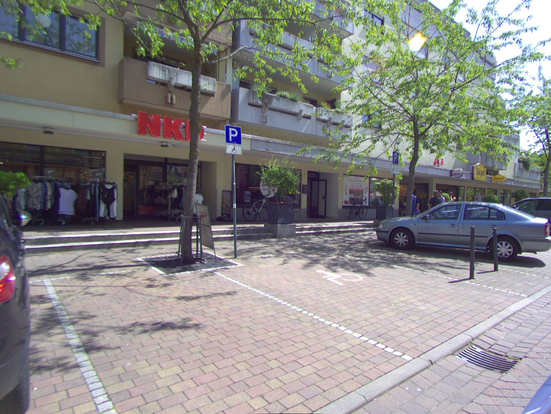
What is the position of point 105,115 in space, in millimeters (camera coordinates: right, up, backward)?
(-4583, 2382, -9400)

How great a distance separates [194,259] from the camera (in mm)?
7559

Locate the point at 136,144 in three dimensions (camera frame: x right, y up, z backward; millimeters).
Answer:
(-4767, 2058, -11924)

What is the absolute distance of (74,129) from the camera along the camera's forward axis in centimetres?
954

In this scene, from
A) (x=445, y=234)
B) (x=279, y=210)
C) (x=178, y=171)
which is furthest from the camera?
(x=178, y=171)

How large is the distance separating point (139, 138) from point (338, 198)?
10765 millimetres

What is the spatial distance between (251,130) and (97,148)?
5.99 metres

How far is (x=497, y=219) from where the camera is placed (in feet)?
27.9

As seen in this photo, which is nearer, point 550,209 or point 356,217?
point 550,209

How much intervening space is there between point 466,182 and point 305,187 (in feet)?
58.2

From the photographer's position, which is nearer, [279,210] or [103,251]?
[103,251]

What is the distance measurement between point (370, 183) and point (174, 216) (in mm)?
12321

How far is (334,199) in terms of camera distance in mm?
18423

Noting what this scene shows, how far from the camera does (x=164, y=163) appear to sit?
45.7 feet

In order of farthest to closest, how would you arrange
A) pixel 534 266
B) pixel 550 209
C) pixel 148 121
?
pixel 550 209
pixel 148 121
pixel 534 266

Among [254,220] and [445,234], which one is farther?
[254,220]

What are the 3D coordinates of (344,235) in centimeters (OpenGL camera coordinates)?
(254, -101, -1240)

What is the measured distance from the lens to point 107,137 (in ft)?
35.2

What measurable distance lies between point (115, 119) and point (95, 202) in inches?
94.2

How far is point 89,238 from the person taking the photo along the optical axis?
332 inches

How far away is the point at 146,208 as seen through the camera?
13632 millimetres

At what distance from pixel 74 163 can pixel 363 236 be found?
17.0 meters

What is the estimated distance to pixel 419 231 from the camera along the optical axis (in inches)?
372
